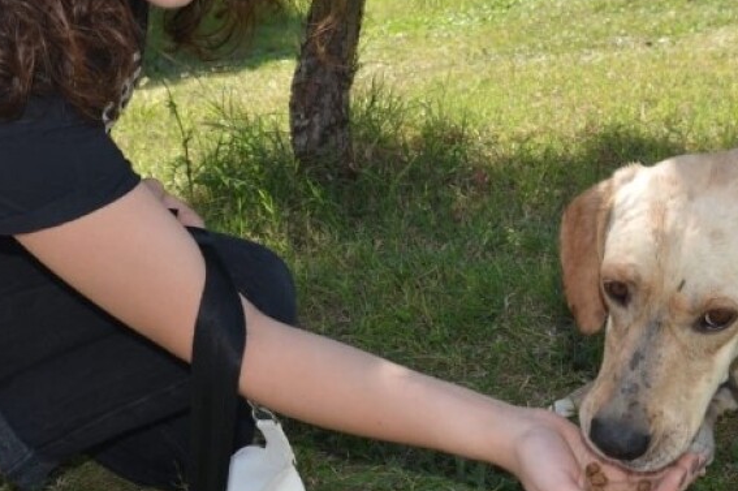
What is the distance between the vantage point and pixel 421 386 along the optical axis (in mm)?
1959

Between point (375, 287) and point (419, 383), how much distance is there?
1741mm

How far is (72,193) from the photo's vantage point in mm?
1946

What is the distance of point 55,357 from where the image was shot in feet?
8.18

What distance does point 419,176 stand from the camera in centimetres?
453

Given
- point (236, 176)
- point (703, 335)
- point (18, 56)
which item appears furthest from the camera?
point (236, 176)

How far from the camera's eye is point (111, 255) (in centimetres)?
199

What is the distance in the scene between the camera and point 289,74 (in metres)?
8.00

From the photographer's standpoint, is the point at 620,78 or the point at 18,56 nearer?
the point at 18,56

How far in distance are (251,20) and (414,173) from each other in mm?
1919

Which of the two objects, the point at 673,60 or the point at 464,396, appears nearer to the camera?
the point at 464,396

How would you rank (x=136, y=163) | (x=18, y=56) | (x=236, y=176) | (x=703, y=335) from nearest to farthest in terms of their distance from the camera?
(x=18, y=56), (x=703, y=335), (x=236, y=176), (x=136, y=163)

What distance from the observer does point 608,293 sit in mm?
2417

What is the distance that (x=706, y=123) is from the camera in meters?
4.96

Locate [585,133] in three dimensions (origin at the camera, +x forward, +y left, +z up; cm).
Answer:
(503, -80, 42)

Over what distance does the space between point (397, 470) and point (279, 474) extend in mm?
662

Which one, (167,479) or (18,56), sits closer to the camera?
(18,56)

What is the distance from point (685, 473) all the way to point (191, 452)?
2.51ft

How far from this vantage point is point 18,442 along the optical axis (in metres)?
2.44

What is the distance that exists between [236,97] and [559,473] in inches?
216

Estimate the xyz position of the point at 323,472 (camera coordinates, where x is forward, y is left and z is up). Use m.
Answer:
(2.92, 0.10, -0.49)

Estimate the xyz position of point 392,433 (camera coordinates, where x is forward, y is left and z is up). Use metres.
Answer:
(1.99, -0.03, -0.28)

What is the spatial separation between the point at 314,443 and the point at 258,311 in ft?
3.14
